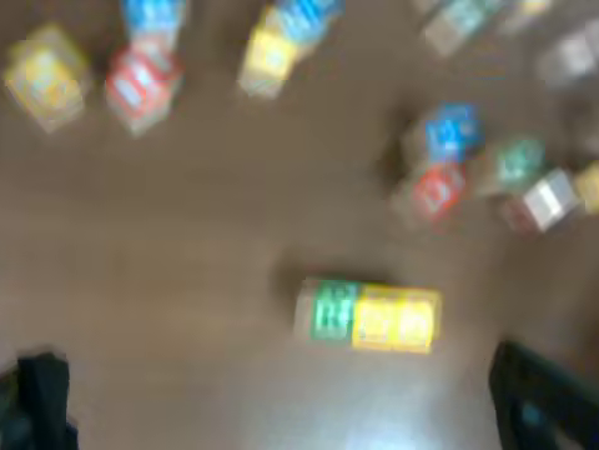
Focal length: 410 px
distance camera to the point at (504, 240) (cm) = 36
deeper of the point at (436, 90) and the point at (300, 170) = point at (436, 90)
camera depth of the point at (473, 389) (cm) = 33
